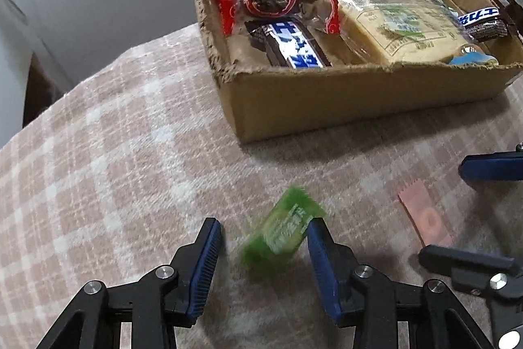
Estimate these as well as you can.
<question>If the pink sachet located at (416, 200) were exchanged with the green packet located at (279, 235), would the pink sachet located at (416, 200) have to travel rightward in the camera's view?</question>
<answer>no</answer>
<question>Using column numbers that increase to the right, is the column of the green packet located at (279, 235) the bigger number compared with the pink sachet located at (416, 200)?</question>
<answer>no</answer>
